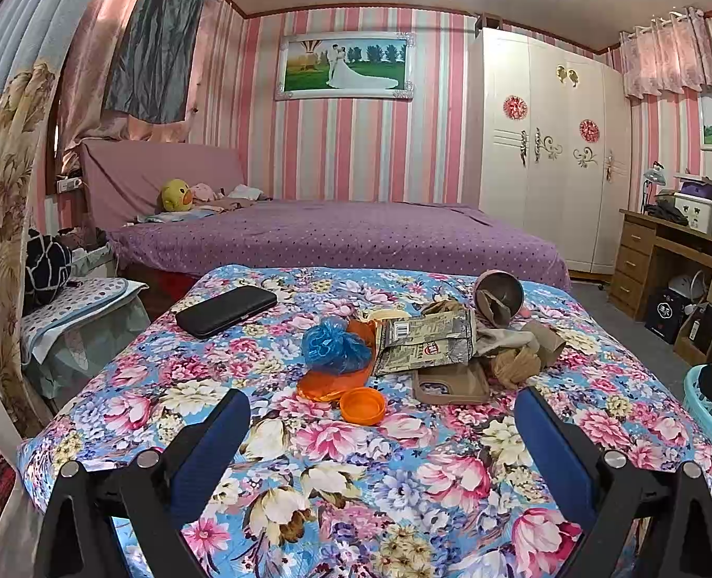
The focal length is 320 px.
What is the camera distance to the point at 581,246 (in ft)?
7.666

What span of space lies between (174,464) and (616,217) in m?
3.297

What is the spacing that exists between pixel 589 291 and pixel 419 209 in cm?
157.9

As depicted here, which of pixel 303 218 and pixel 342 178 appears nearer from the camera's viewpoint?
pixel 303 218

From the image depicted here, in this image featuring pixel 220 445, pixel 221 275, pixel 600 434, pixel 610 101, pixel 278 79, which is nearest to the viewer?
pixel 220 445

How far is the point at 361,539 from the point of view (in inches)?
6.13

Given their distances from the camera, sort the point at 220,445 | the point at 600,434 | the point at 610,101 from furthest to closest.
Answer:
the point at 610,101, the point at 600,434, the point at 220,445

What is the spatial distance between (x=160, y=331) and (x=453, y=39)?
3.435 metres

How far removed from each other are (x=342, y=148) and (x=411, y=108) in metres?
0.766

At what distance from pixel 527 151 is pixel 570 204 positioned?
594mm

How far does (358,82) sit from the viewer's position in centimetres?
263.9

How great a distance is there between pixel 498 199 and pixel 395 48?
1800 mm

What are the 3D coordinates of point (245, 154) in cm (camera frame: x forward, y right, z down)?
(295.1, -113.7, -136.1)

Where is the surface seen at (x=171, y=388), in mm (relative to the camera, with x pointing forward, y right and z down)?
(279, -189, 98)

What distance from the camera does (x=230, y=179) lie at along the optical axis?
275.2 cm

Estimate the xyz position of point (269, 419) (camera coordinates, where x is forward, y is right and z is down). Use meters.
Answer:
(0.248, -0.074, 0.107)

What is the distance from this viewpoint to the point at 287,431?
0.238 m

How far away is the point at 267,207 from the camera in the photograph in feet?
7.058

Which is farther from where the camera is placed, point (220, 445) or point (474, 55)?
point (474, 55)

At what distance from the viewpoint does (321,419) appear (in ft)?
0.829

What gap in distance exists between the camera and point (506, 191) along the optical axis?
228.7cm

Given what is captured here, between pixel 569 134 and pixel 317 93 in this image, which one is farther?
pixel 317 93

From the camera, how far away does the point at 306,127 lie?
2831 mm
